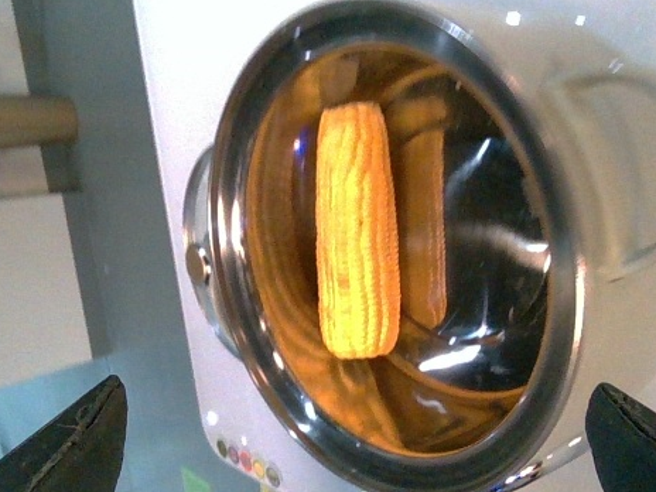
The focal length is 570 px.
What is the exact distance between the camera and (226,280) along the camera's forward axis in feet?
1.220

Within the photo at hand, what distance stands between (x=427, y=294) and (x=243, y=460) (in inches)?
16.94

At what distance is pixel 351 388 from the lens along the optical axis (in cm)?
35.1

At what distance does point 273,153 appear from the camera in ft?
1.149

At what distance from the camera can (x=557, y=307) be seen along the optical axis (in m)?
0.211

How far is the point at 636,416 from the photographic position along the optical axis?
0.089 meters

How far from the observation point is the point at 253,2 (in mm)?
530

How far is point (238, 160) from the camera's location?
345 mm

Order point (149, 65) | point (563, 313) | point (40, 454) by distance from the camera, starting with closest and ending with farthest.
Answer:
point (40, 454), point (563, 313), point (149, 65)

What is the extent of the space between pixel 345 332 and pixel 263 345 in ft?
0.183

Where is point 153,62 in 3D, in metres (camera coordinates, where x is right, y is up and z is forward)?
(-0.213, 0.223, 0.689)

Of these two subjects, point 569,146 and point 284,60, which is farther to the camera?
point 284,60

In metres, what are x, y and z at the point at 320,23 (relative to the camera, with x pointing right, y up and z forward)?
(-0.004, 0.106, 0.274)

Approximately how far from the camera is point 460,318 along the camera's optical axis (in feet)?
1.147

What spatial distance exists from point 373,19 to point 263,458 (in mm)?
541

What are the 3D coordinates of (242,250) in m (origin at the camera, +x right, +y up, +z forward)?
(-0.055, -0.003, 0.362)

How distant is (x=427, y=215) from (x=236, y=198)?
0.119 meters

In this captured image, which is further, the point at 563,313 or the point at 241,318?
the point at 241,318

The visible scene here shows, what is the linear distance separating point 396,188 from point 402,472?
0.166 m

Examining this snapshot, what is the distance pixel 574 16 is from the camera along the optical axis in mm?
325

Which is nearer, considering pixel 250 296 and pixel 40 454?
pixel 40 454

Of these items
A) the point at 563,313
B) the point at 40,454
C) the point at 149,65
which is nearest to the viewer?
the point at 40,454

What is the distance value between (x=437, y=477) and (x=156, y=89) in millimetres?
579
